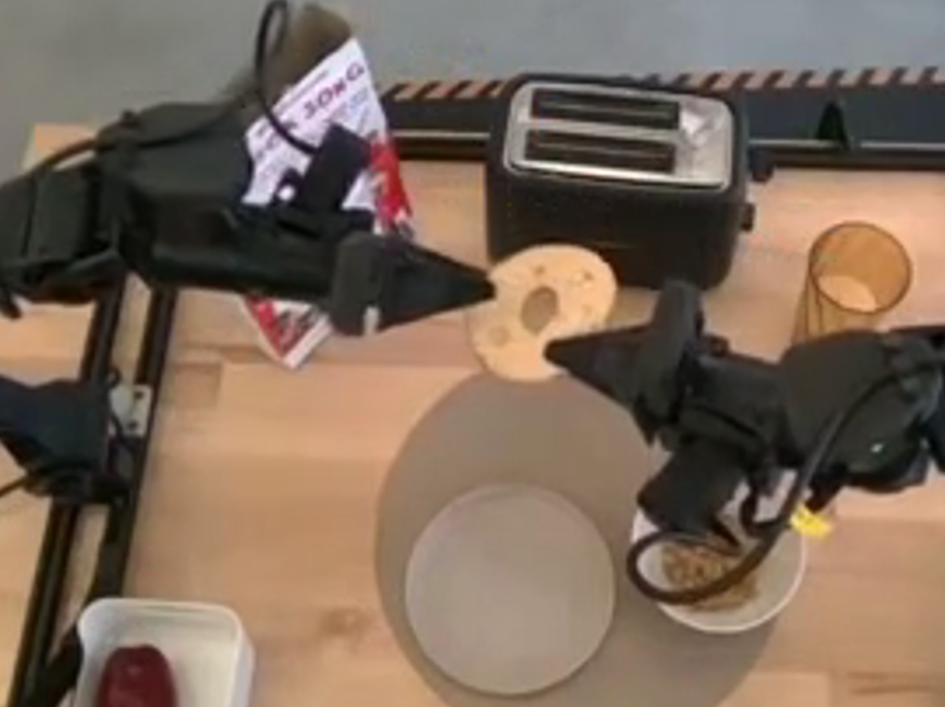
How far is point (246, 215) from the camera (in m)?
0.66
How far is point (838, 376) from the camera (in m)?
0.53
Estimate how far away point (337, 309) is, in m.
0.60
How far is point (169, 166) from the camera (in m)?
0.58
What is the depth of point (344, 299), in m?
0.60
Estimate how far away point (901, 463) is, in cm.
60.1
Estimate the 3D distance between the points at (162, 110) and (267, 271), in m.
0.11
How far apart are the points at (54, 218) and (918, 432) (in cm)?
48.7
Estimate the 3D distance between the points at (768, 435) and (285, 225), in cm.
30.6
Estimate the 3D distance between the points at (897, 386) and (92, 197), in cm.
45.8
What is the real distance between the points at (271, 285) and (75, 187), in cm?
12.3
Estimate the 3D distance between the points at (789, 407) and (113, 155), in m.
0.38
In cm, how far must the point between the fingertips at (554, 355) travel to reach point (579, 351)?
2.0
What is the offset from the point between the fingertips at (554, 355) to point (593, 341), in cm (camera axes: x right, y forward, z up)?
2.3, -1.5, 0.9
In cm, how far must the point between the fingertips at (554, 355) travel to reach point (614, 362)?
4.4
